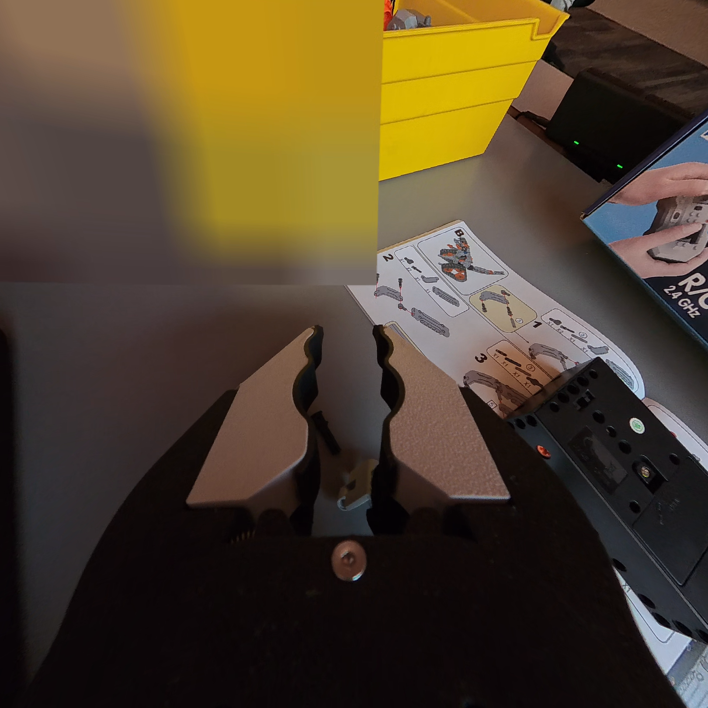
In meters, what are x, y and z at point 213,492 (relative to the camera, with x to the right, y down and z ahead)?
(-0.031, 0.030, 0.065)

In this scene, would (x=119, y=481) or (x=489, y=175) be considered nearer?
(x=119, y=481)

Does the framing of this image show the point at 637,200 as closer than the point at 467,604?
No

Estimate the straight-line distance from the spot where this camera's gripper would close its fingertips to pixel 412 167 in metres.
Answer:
0.210

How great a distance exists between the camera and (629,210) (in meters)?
0.206

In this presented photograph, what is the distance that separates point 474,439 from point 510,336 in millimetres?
144

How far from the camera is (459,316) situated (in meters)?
0.205

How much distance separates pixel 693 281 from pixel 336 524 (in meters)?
0.255

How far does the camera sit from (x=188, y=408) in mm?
160

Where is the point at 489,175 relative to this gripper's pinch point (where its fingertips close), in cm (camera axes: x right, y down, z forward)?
(13.7, -16.4, 14.2)

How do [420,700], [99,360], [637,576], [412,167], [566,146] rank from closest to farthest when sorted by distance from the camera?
[420,700], [637,576], [99,360], [412,167], [566,146]

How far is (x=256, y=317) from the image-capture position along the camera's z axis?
19.2 centimetres

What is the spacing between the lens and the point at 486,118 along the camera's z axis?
10.57 inches

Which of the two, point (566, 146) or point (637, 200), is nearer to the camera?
point (637, 200)

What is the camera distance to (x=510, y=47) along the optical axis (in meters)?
0.217

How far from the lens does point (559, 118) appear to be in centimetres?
32.4

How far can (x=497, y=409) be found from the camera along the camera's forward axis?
166 millimetres

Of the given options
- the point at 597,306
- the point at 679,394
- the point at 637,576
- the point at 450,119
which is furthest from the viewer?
the point at 450,119

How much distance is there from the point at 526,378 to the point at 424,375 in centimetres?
11.1

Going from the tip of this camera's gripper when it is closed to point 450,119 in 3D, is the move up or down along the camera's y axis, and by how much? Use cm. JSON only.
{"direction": "up", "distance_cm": 18.3}

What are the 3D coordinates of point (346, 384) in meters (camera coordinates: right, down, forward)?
(-0.005, 0.018, 0.176)

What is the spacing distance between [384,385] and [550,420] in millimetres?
86

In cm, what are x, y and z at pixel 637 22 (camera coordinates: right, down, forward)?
(307.2, -359.7, 322.5)

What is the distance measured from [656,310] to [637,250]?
0.057 metres

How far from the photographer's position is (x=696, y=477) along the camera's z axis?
0.446ft

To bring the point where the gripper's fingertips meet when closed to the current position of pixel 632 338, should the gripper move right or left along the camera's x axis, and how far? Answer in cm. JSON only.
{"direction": "right", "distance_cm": 20.0}

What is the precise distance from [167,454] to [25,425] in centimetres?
14.1
